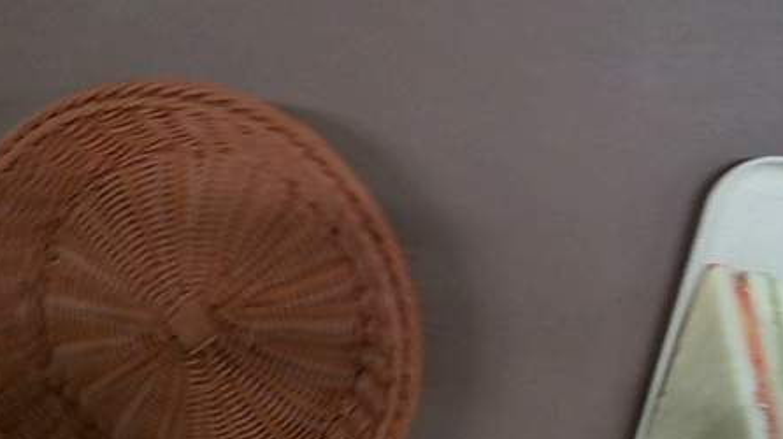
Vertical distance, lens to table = 40.7cm
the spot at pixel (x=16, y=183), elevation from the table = 4.4cm
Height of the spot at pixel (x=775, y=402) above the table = 6.5cm
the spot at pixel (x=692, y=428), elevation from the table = 3.8cm
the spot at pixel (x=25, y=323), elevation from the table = 2.2cm
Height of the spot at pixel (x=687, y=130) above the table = 0.0cm
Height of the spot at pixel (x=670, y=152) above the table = 0.0cm
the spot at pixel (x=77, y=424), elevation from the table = 1.9cm
